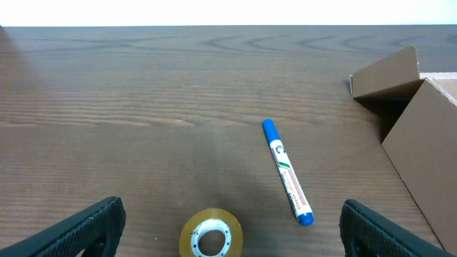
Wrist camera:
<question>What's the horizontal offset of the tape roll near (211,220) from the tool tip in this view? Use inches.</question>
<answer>left 0.7 inches</answer>
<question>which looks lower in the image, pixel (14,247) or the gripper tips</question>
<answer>pixel (14,247)</answer>
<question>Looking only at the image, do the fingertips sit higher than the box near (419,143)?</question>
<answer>no</answer>
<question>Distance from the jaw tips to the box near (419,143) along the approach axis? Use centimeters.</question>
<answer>13.5 centimeters</answer>
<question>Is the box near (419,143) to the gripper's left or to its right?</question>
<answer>right</answer>
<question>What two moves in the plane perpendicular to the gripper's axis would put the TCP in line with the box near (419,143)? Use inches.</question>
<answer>right 7.7 inches / down 1.7 inches</answer>
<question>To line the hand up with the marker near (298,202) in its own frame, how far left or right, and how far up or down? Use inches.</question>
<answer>right 2.7 inches / down 3.7 inches</answer>
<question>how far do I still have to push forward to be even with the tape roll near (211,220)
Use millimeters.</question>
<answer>85 millimeters</answer>
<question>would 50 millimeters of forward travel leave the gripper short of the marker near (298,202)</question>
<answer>yes</answer>
